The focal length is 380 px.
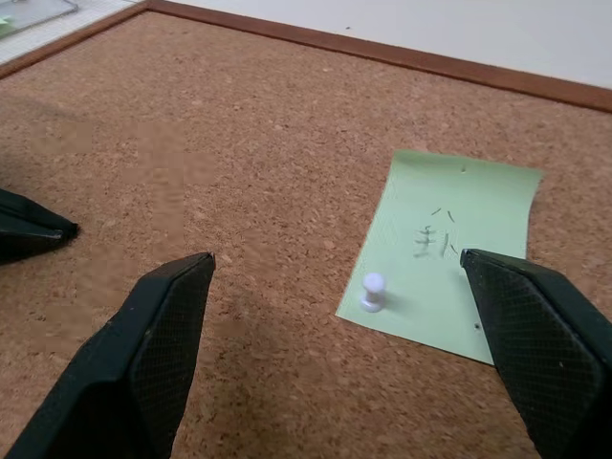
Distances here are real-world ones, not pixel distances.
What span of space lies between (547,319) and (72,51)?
1.047 feet

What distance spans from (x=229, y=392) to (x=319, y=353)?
2.7cm

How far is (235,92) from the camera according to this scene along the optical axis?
8.02 inches

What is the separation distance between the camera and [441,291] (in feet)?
0.377

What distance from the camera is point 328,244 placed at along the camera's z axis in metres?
0.131

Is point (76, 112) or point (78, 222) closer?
point (78, 222)

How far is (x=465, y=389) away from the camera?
96mm

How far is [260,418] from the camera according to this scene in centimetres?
9.6

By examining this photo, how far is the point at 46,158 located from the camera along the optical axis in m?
0.181

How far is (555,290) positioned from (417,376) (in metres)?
0.043

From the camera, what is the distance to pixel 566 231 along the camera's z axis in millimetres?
125

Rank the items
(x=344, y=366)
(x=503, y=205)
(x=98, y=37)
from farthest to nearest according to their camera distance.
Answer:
1. (x=98, y=37)
2. (x=503, y=205)
3. (x=344, y=366)

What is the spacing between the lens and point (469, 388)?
96mm

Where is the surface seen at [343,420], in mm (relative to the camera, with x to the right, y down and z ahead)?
(11, 48, 94)

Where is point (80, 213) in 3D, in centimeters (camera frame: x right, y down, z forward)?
(-9.0, -0.7, 15.3)

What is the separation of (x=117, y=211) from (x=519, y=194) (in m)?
0.155
